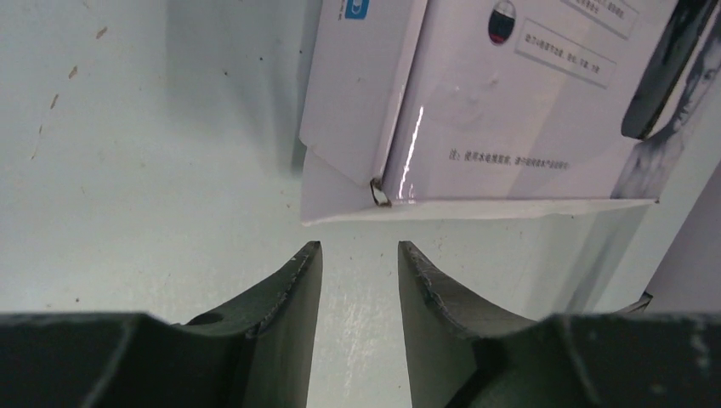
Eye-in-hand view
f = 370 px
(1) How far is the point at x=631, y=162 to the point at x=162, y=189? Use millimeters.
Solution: about 249 millimeters
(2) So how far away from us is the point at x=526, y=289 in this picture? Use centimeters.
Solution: about 37.0 centimeters
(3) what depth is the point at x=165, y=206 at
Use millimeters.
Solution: about 149 millimeters
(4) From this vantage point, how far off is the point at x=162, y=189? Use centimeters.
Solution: about 14.5 centimeters
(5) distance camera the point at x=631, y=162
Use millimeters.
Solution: about 214 millimeters
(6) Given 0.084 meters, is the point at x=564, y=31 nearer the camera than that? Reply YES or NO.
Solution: NO
